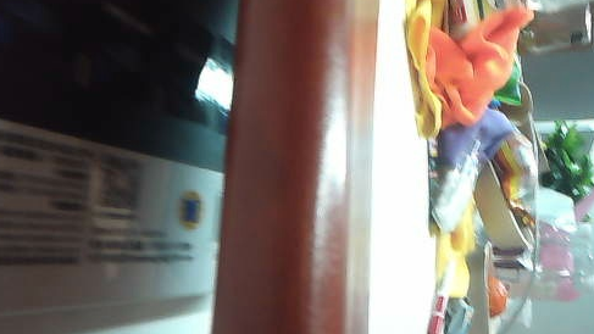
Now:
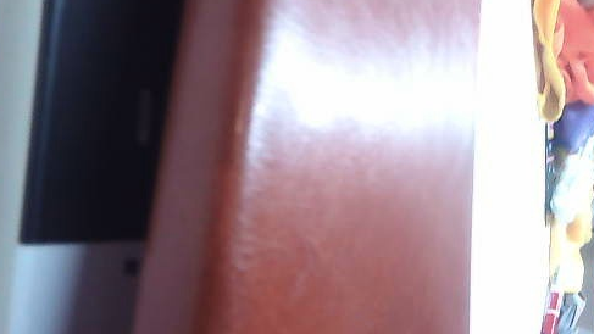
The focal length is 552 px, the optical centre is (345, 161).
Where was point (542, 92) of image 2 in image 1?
[419, 111]
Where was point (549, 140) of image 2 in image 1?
[432, 158]
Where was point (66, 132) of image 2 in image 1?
out of view
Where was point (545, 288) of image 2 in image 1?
[433, 293]
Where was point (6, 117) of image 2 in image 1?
out of view
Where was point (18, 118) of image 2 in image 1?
out of view
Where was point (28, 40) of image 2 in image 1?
out of view
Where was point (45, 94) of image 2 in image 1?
out of view
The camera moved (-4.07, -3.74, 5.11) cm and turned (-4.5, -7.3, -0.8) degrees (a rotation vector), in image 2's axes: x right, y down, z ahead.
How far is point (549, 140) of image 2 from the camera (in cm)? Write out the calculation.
Same point in image 1: (432, 158)
Lens distortion: small
Corrected for the turn = (432, 158) rotated by (4.5, 7.3, 0.8) degrees = (507, 116)
Shift in x = 507 - 549 = -42 px
Pixels from centre = 507 - 345 = 162 px
Depth = (focal length * move right - pixels from centre * move ahead) / shift = (552 * (-4.07) - 162 * 5.11) / (-42) = (-2246.64 - 827.82) / (-42) = -3074.46 / (-42) = 73.2 cm
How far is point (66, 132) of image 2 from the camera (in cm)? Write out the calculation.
Same point in image 1: out of view, so can't triangulate
Depth ≈ 8.4 cm
